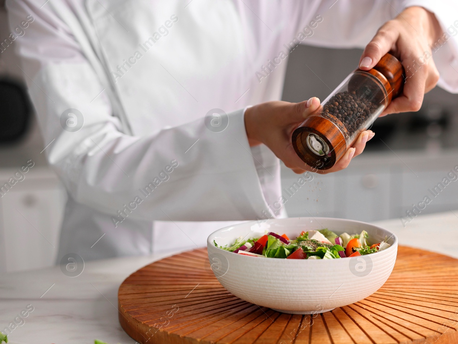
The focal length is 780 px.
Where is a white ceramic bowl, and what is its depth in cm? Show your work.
Location: (300, 274)
Endpoints: (212, 266), (392, 269)
Apparent span = sqrt((392 - 212)^2 + (269 - 266)^2) = 180 px
Actual span ≈ 17.4 cm
Depth = focal length * actual span / apparent span = 780 * 17.4 / 180 = 75.4 cm
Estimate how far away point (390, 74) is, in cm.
89.7
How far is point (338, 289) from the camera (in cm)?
74.4
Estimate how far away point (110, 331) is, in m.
0.80
